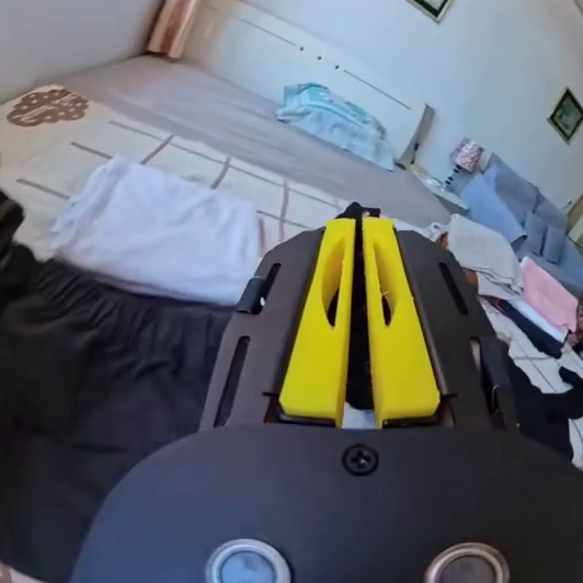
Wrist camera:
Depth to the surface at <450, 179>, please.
About 238 cm.
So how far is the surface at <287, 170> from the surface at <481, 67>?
They're about 218 cm apart.
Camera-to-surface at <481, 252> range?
91 cm, roughly.
